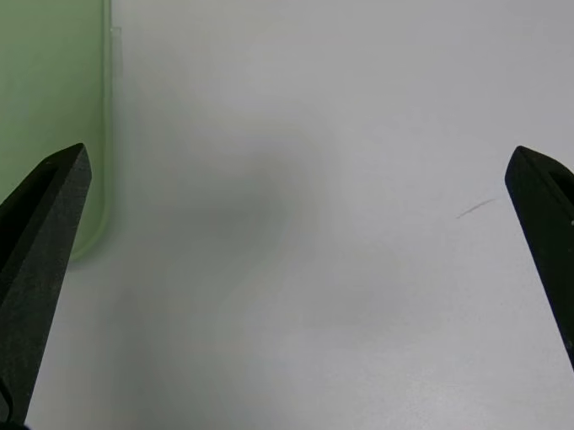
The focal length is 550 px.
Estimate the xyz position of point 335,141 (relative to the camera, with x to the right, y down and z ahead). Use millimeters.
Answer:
(27, -41, 307)

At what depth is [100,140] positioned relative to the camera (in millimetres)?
304

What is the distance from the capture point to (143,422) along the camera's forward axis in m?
0.289

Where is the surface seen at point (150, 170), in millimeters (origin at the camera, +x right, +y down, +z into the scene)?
(-77, -25, 304)

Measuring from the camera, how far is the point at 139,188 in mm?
303

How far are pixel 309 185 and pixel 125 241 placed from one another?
0.107 metres

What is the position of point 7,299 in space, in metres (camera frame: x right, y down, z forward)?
(-0.040, 0.012, 0.077)

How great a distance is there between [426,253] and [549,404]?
96 mm

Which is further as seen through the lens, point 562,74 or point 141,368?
point 562,74

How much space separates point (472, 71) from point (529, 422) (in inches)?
7.43

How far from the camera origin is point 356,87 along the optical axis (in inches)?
12.21

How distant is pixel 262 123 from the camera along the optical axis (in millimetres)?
307

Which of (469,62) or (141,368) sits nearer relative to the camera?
(141,368)

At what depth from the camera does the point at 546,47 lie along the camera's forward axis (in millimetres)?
314

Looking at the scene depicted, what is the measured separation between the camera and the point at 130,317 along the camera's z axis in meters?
0.295

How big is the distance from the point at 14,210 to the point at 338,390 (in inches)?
9.14

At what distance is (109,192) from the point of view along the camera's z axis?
0.301 metres

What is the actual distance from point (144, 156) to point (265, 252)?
8.7 centimetres

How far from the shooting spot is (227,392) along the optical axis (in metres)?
0.291

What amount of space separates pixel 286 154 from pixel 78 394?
0.564 feet
